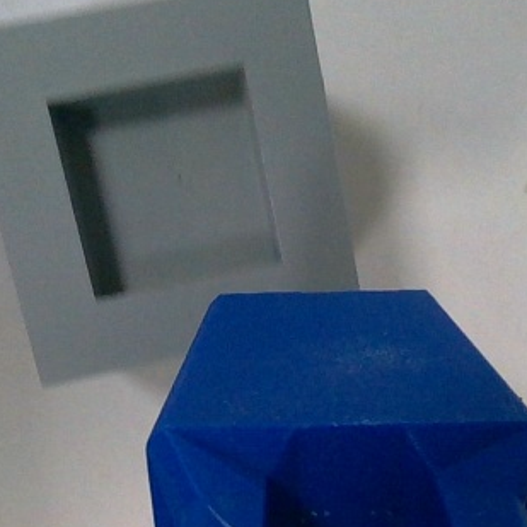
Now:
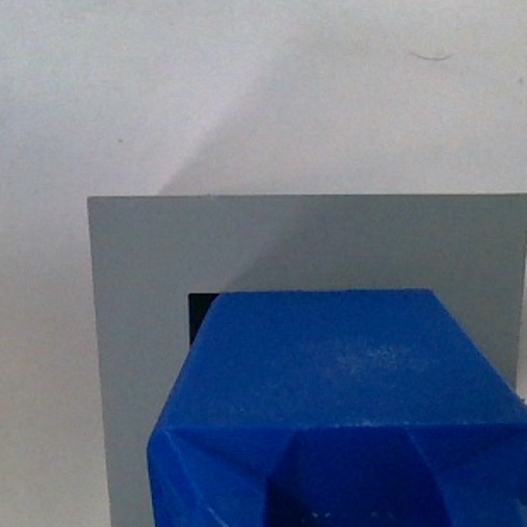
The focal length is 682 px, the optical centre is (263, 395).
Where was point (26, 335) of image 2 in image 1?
out of view
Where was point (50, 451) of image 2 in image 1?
out of view
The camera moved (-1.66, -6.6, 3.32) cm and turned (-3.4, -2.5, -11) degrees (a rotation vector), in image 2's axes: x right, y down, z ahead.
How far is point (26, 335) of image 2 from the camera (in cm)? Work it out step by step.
Match in image 1: out of view, so can't triangulate
Depth ≈ 22.1 cm
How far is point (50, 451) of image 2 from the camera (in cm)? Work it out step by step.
Match in image 1: out of view, so can't triangulate
Depth ≈ 22.9 cm
